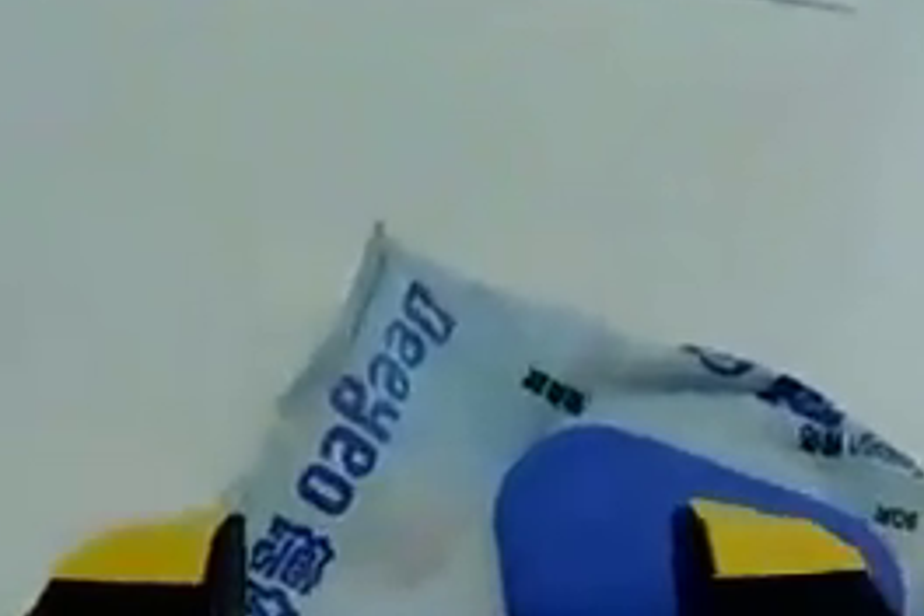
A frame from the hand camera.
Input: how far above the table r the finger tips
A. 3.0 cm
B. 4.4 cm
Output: B
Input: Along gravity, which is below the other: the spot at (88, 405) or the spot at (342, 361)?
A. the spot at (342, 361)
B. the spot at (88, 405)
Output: B
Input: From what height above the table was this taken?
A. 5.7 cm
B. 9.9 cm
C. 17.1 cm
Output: C
